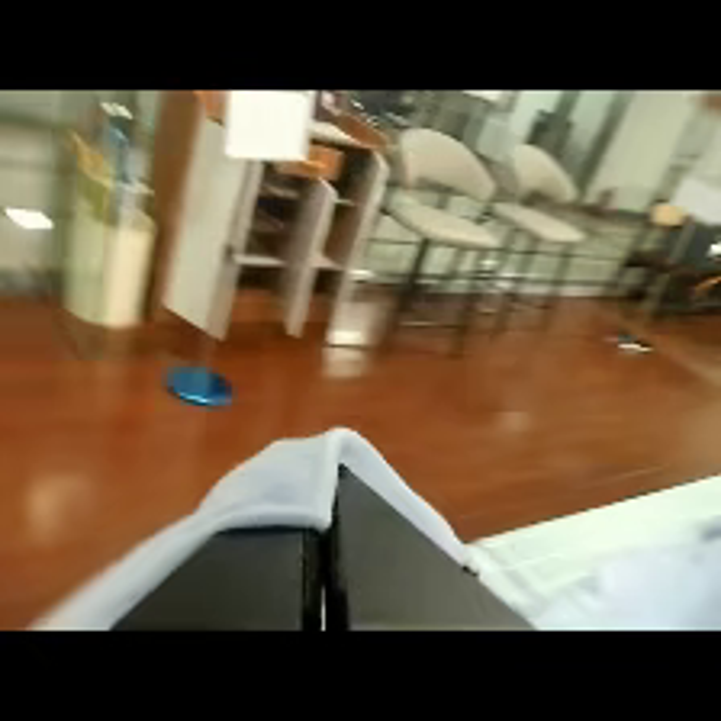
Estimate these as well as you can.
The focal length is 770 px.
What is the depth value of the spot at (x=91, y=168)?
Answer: 6.2 ft
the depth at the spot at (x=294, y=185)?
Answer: 7.5 ft
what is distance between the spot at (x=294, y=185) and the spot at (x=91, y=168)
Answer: 2.1 ft
